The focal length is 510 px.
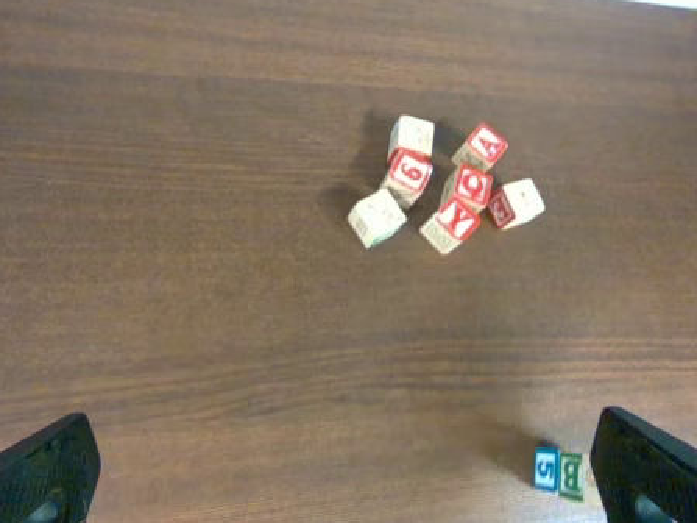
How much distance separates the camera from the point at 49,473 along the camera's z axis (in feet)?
0.261

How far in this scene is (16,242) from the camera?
0.348 metres

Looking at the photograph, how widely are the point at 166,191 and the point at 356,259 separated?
15.6 cm

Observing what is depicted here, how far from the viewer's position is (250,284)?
0.378 m

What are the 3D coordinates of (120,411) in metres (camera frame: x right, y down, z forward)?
(-0.149, 0.098, 0.331)

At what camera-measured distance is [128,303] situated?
35.4 centimetres

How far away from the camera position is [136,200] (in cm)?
37.8

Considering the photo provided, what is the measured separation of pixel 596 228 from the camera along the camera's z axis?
1.558 ft

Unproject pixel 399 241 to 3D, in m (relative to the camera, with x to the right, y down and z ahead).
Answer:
(0.043, -0.017, 0.420)

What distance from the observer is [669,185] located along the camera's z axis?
51.8cm

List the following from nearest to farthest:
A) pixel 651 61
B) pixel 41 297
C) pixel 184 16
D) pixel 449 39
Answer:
pixel 41 297
pixel 184 16
pixel 449 39
pixel 651 61

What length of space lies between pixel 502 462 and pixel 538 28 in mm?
444

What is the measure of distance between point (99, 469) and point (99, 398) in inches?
10.51

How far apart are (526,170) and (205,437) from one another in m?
0.361

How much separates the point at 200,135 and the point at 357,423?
0.256 meters

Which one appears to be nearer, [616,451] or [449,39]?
[616,451]

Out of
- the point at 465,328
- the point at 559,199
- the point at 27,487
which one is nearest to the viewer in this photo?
the point at 27,487

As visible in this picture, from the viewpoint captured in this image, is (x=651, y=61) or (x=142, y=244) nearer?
(x=142, y=244)

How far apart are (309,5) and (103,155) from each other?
23.9 cm

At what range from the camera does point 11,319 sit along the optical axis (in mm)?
333

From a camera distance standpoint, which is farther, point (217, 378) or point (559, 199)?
point (559, 199)

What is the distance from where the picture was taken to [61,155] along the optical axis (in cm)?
37.6

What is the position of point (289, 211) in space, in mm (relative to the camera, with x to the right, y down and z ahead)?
(-47, -40, 405)
